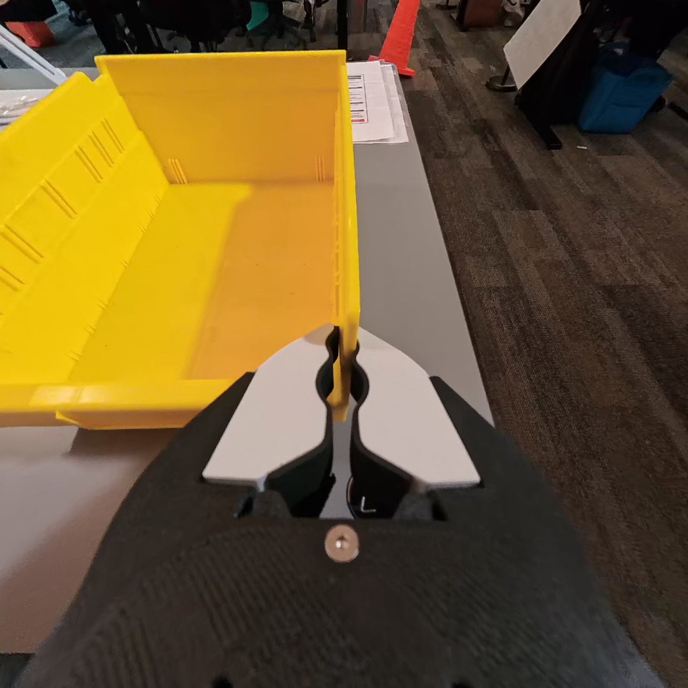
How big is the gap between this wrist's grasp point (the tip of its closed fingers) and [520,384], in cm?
100.8

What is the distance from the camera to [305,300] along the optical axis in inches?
9.11

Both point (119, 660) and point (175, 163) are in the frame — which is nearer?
point (119, 660)

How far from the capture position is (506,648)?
4.0 centimetres

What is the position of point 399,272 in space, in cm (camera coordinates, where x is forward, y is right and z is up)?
(25.1, 4.8, 6.2)

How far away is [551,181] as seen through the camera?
1.548m

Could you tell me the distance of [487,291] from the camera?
45.90 inches

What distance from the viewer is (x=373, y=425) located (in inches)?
3.08

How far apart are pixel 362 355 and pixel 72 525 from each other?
187mm

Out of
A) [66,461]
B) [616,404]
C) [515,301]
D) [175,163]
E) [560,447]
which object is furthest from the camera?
[515,301]

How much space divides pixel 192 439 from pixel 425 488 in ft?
0.190

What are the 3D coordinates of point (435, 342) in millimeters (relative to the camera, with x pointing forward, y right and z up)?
(213, 67, 1)

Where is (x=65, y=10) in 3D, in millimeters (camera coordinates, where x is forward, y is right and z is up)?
(3253, -3135, 3761)

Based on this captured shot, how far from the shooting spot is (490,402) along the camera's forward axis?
0.925 m

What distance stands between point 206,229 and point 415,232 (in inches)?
7.86

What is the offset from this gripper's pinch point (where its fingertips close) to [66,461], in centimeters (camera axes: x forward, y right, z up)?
(2.8, -16.6, -7.8)

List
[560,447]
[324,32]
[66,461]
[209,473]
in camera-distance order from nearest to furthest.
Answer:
[209,473], [66,461], [560,447], [324,32]

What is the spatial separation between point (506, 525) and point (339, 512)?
0.392 feet

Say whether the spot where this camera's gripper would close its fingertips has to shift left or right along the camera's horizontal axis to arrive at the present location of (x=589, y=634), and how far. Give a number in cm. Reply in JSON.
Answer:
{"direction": "right", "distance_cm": 3.7}

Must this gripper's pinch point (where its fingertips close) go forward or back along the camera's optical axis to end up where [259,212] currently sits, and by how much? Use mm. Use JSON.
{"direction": "forward", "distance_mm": 144}

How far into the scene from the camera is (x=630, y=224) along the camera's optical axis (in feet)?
4.454

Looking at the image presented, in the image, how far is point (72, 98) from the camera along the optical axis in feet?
0.684

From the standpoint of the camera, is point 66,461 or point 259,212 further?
point 259,212

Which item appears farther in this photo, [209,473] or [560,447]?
[560,447]

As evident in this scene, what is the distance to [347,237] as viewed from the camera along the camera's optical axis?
0.127 metres

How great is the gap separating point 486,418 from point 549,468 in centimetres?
86.5

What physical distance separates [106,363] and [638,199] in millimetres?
2205
